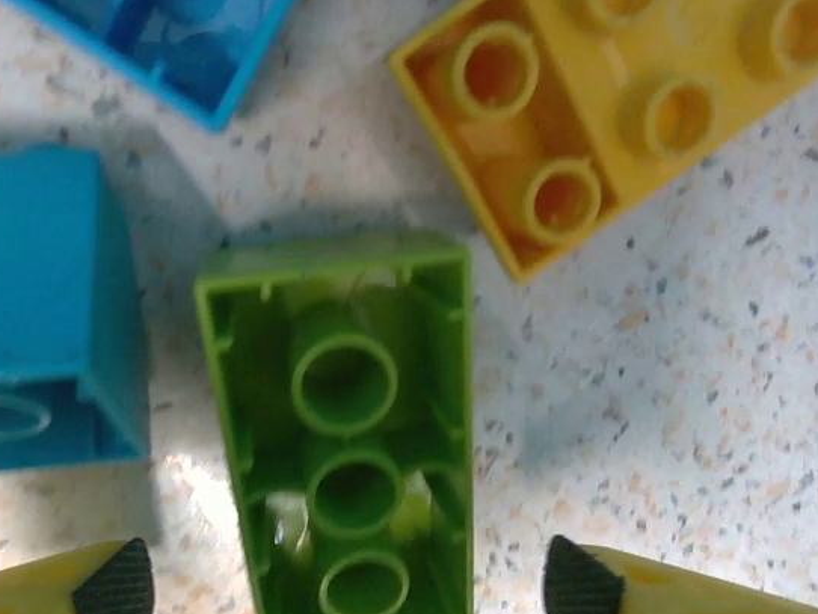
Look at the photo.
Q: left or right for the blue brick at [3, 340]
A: left
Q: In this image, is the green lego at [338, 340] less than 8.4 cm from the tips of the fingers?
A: yes
